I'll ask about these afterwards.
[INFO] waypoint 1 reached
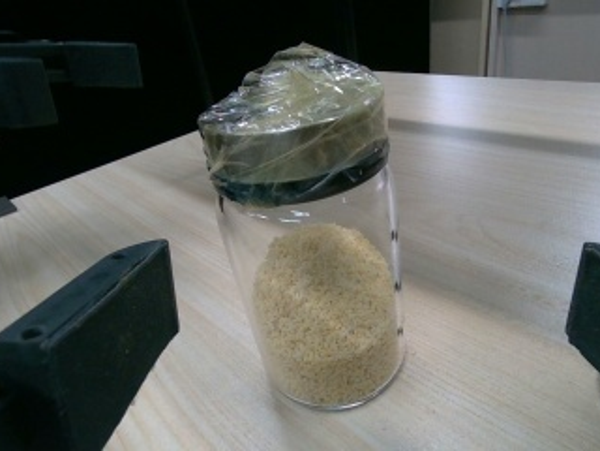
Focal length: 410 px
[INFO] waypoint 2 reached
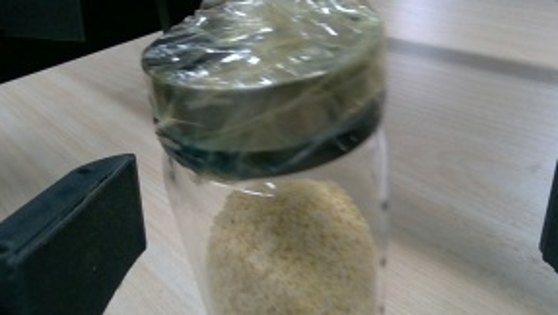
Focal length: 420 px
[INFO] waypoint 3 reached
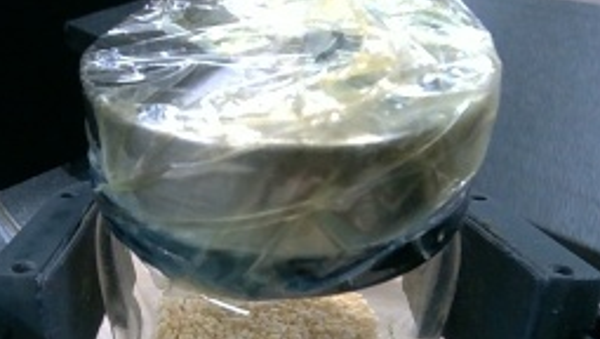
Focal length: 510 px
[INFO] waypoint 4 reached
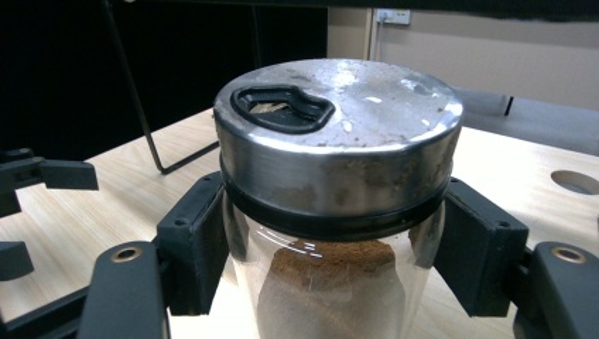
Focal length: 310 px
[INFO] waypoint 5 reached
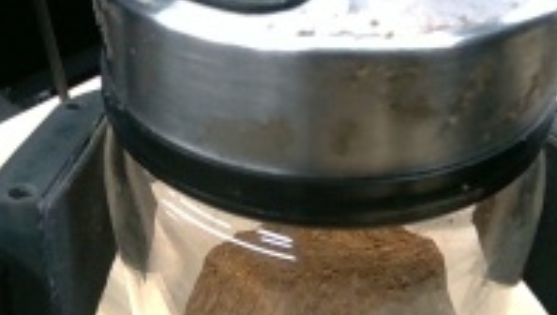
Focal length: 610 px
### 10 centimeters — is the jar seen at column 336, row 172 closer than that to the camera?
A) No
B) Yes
B)

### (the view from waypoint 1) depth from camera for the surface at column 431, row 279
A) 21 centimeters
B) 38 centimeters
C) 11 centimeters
A)

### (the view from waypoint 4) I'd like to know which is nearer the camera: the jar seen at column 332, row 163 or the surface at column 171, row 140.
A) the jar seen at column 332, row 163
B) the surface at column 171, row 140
A)

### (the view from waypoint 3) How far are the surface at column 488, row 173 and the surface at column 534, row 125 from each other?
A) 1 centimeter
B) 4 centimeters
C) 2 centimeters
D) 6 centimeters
B)

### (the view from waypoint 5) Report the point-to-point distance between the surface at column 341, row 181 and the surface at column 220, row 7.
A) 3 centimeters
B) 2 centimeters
B)

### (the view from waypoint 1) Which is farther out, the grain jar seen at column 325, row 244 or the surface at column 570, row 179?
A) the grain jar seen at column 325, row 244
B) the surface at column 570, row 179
B)

